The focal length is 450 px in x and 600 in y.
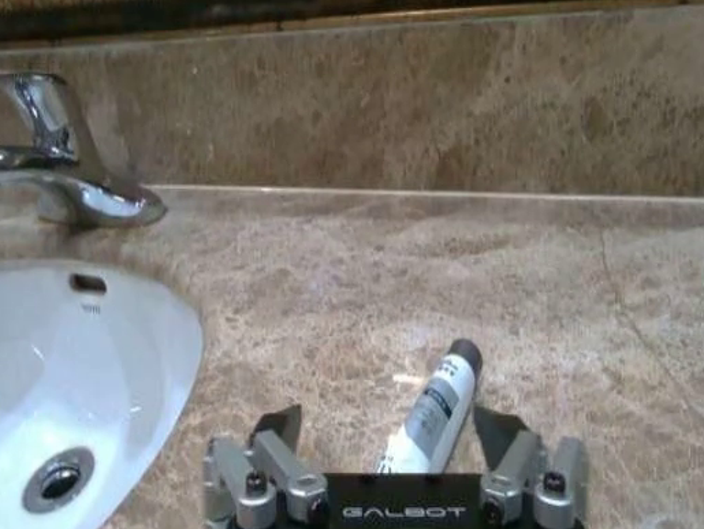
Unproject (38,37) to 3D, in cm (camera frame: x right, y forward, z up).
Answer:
(-35.0, 51.2, 19.0)

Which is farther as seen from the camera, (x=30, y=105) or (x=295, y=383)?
(x=30, y=105)

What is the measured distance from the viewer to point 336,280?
35.1 centimetres

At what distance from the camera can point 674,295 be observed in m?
0.299

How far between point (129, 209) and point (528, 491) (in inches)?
17.37

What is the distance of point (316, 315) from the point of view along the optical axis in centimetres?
32.1

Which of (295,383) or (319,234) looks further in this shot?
(319,234)

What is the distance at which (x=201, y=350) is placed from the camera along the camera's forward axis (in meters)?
0.313

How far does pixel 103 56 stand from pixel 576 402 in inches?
20.54

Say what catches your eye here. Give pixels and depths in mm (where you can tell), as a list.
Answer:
- dark cap [468, 351]: 246 mm
- white basin [6, 368]

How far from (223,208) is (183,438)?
10.15 inches

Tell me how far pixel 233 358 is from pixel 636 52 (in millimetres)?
369

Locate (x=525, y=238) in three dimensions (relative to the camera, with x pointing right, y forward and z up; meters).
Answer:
(0.147, 0.371, 0.016)

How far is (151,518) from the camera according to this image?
214 millimetres

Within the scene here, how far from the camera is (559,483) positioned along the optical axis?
12.5 centimetres

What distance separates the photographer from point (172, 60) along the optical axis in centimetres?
47.6

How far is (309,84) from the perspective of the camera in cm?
44.5
